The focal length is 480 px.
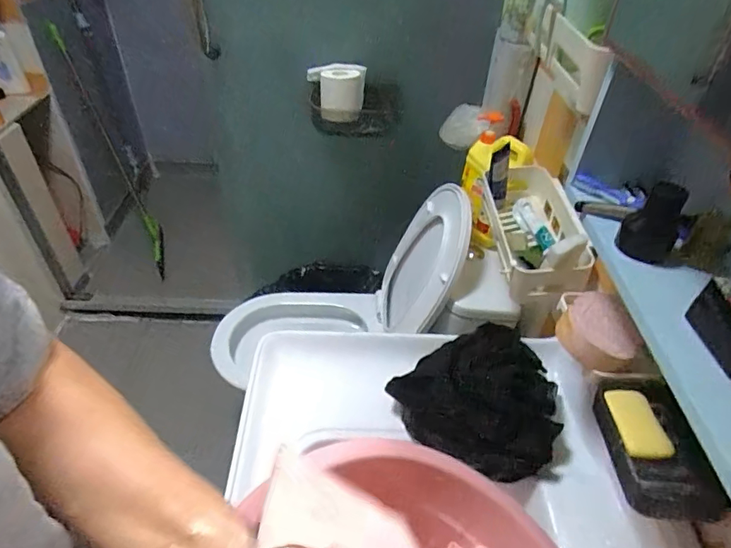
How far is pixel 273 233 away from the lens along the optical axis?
1908mm

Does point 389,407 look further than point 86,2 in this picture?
No

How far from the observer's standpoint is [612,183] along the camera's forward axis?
21.24 inches

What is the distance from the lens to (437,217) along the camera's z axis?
109.1cm

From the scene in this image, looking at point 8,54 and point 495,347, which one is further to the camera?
point 8,54

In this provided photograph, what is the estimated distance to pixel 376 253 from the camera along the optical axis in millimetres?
1653

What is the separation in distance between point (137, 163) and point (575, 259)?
74.35 inches

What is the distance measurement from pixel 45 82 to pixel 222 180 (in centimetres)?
64.7

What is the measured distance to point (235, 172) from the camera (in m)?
1.865

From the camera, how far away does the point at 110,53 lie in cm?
187.6

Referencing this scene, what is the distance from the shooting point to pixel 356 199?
5.094 ft

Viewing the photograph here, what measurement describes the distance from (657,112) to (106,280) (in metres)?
2.045

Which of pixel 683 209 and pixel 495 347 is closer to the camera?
pixel 683 209

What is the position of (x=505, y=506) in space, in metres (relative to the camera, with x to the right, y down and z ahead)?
(0.147, 0.244, 0.503)

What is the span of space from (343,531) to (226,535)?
0.245ft

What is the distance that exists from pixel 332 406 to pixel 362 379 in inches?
2.16

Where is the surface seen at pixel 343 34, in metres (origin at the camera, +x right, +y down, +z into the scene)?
(-0.053, -0.567, 1.130)

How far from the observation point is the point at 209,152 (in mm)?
1904

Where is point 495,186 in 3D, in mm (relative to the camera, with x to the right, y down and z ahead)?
(241, -163, 889)

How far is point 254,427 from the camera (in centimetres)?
63.7

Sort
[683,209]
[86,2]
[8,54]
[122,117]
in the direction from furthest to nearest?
1. [122,117]
2. [86,2]
3. [8,54]
4. [683,209]

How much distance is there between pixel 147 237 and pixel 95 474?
191.5 centimetres

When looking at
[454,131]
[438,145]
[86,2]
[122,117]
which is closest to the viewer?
[454,131]
